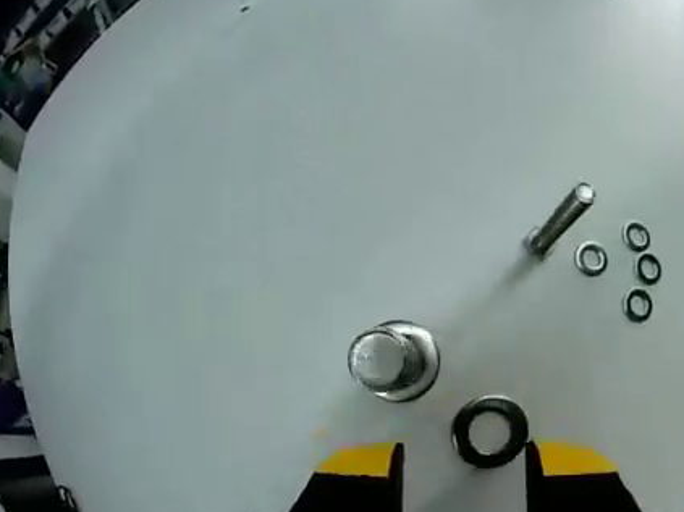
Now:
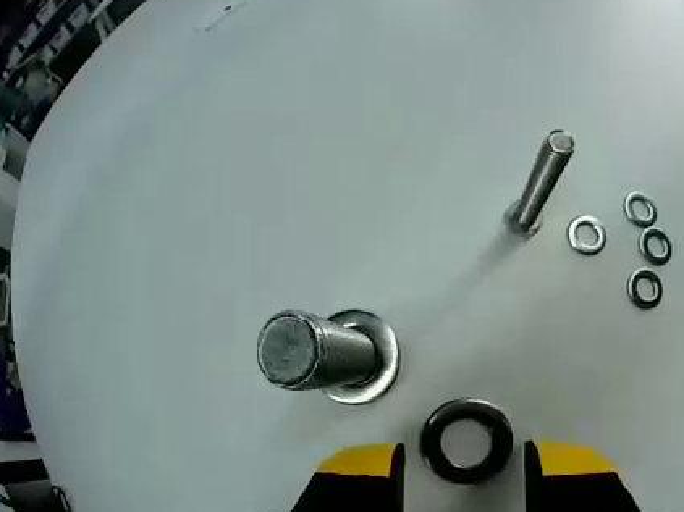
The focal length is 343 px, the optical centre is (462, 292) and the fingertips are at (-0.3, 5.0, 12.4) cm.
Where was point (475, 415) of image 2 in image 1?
[499, 409]
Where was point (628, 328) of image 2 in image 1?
[623, 339]
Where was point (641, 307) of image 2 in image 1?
[634, 321]
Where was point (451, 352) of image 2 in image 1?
[476, 356]
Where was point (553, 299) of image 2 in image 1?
[562, 312]
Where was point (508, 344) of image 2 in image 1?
[525, 350]
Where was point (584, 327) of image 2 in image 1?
[586, 336]
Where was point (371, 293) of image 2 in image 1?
[399, 303]
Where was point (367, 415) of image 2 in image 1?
[407, 410]
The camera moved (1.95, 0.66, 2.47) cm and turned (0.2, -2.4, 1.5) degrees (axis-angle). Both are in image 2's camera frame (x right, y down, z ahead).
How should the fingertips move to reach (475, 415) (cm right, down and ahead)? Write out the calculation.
Match in image 1: (499, 409)
Lens distortion: small
Corrected for the turn = (499, 409) rotated by (-0.2, 2.4, -1.5) degrees = (517, 410)
Parallax in x = 517 − 475 = 42 px
Pixels from centre = 517 − 462 = 55 px
Depth = (focal length × move right − pixels from centre × move ahead) / parallax = (343 × 1.95 − 55 × 2.47) / 42 = (668.85 − 135.85) / 42 = 533 / 42 = 12.7 cm
Right of the camera ≈ 0.5 cm
Down from the camera ≈ 4.8 cm
From the fingertips = (right, down, depth) − fingertips = (0.5, 4.8, 12.7) − (-0.3, 5.0, 12.4) = (0.8, -0.2, 0.3) cm
Between the fingers? yes
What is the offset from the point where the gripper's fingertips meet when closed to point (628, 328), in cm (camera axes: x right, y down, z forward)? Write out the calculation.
Match in image 1: (623, 339)
Lens distortion: too large to triangulate
Depth by eye ≈ 14.0 cm
Right of the camera ≈ 7.4 cm
Down from the camera ≈ 1.6 cm
From the fingertips = (right, down, depth) − fingertips = (7.4, 1.6, 14.0) − (-0.3, 5.0, 12.4) = (7.7, -3.4, 1.6) cm
Between the fingers? no
